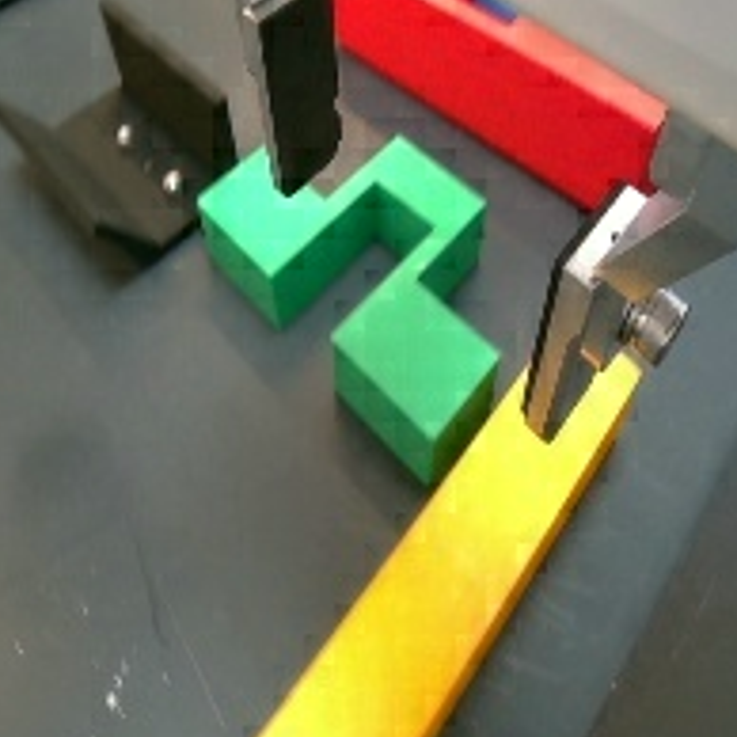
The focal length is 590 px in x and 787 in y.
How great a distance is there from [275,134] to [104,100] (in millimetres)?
276

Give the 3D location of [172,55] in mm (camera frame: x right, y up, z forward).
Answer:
(-110, 133, 339)

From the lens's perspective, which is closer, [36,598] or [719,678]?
[719,678]

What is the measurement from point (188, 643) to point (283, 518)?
0.174 ft

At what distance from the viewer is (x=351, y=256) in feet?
1.058

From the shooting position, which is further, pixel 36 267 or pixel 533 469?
pixel 36 267

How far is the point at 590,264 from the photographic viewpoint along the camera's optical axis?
0.110m

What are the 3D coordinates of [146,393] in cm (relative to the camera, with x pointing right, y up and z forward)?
(-10.8, -0.9, 29.0)

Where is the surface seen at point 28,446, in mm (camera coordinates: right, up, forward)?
(-159, -27, 278)

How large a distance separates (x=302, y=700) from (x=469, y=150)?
0.887 feet

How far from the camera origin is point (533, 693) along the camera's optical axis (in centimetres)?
21.8

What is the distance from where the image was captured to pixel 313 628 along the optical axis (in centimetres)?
23.3

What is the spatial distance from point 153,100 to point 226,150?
2.82 inches

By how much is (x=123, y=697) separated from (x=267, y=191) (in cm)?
18.8

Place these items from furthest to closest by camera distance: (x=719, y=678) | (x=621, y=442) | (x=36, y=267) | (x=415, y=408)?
(x=36, y=267)
(x=621, y=442)
(x=415, y=408)
(x=719, y=678)

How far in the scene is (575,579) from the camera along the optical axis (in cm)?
23.8

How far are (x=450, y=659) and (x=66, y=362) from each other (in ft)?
0.729

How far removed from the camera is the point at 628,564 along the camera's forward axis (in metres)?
0.240

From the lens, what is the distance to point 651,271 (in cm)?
9.9

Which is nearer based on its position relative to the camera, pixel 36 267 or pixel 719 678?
pixel 719 678

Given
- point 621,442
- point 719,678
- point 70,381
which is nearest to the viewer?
point 719,678

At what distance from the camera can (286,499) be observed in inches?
10.24

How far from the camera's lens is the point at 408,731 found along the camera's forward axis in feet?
0.590
